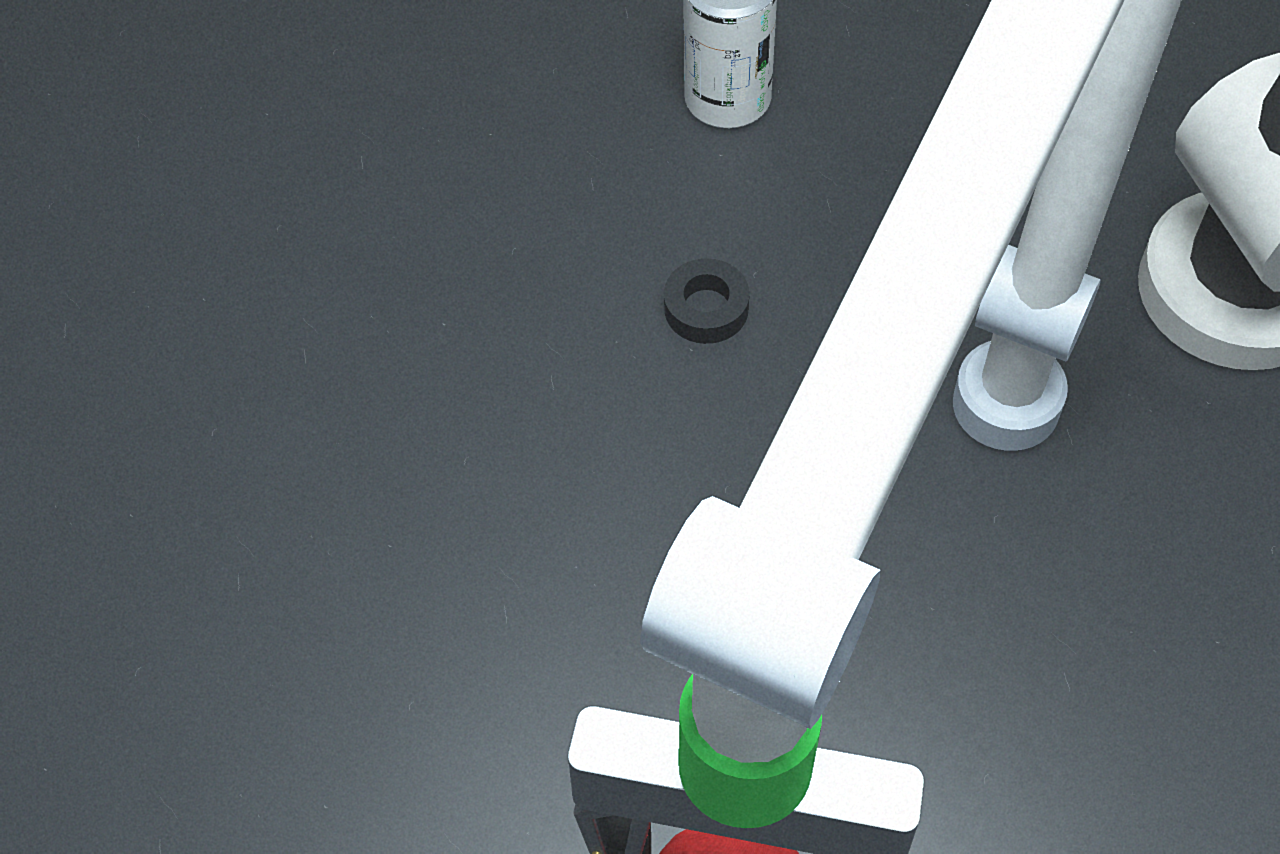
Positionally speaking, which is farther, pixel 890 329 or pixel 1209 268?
pixel 1209 268

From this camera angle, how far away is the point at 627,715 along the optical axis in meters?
0.634

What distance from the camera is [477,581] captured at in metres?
1.053

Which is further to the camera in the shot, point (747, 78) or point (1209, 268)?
point (747, 78)

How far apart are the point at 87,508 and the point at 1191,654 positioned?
71.4 cm

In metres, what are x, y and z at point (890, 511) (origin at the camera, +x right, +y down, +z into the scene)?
(0.163, 0.055, 1.070)

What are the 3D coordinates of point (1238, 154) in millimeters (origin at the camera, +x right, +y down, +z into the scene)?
(368, -168, 1013)

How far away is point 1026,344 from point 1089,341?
0.155 metres

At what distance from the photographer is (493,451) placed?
110.2 cm

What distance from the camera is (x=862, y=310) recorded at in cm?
53.0

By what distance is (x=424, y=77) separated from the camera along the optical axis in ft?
4.184

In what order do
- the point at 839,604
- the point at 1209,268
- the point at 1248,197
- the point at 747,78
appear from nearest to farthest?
the point at 839,604 → the point at 1248,197 → the point at 1209,268 → the point at 747,78

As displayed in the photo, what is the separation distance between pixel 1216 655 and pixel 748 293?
0.385 metres

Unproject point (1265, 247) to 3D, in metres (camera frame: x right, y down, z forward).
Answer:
(0.381, -0.109, 1.001)

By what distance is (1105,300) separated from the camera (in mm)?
1150

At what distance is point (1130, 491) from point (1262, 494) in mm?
85

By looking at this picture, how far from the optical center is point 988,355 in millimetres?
1056

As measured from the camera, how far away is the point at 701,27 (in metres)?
1.155

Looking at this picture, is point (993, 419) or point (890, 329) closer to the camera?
point (890, 329)

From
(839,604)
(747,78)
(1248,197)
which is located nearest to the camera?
(839,604)

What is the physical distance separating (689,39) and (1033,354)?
35.3 cm

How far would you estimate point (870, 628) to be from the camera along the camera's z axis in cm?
102.8

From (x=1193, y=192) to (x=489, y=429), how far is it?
1.768 feet
